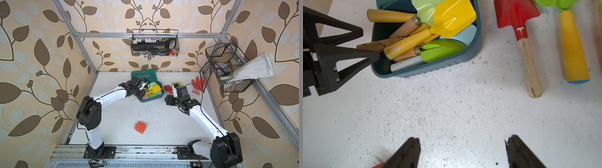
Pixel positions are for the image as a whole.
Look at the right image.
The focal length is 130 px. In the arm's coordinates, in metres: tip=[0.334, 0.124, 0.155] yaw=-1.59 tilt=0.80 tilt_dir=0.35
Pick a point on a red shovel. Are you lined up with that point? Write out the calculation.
Red shovel: pixel (516, 8)
Spot straight below the gripper: (489, 124)
Offset right in the image ≈ 0.061 m
Offset up in the image ≈ 0.184 m
Image right, in the arm's axes = (cos(yaw), sin(yaw)) = (cos(-1.59), sin(-1.59)) = (-0.019, -1.000)
Image up, in the arm's axes = (-sin(yaw), cos(yaw)) = (1.000, -0.019)
Move = offset right * image right + offset up * image up = 0.061 * (-0.019, -1.000) + 0.184 * (1.000, -0.019) = (0.183, -0.064) m
Goal = tip + move = (0.334, 0.124) + (0.183, -0.064) = (0.517, 0.060) m
Length of the move = sqrt(0.183^2 + (-0.064)^2) = 0.194 m
Lined up (within 0.02 m)? 0.194 >= 0.02, so no
